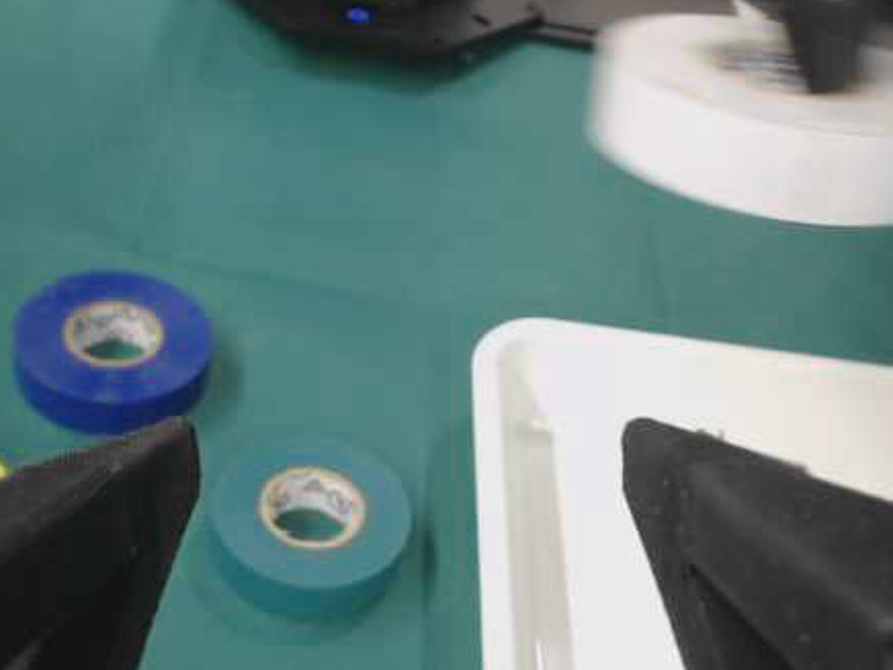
- Please work out how wide the teal tape roll is. Report lengths in centimetres. Just the number.
= 6.8
- depth from camera for the teal tape roll
Report lengths in centimetres. Just the number.
= 44.0
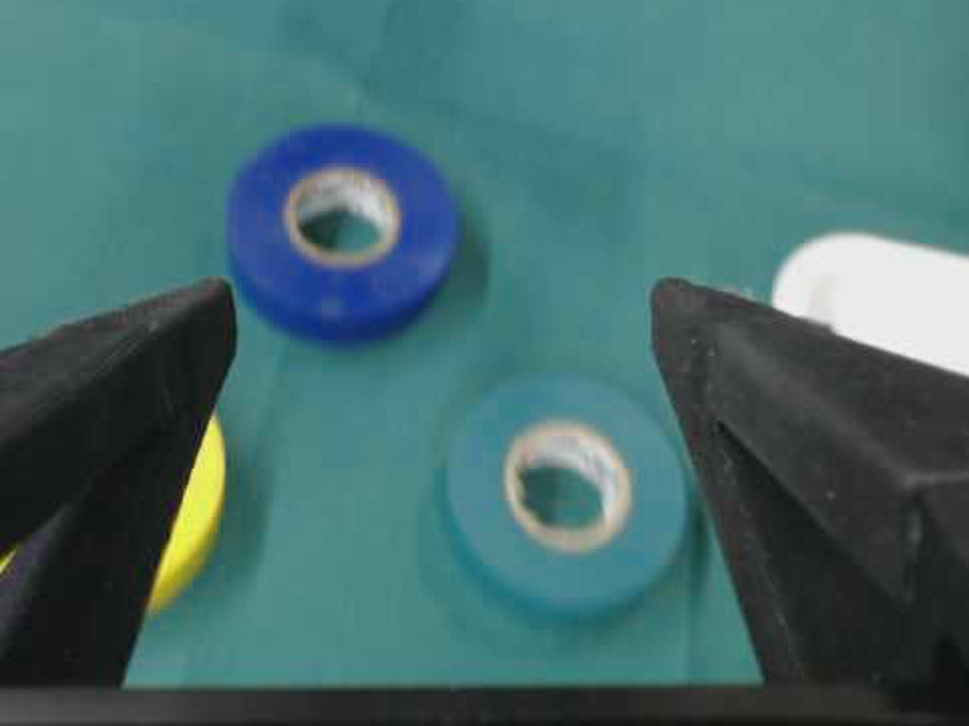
- Please work out how wide the blue tape seen at (328, 302) is. Report lengths in centimetres. Just the number.
= 7.2
- depth from camera for the blue tape seen at (328, 302)
Report lengths in centimetres. Just the number.
= 39.4
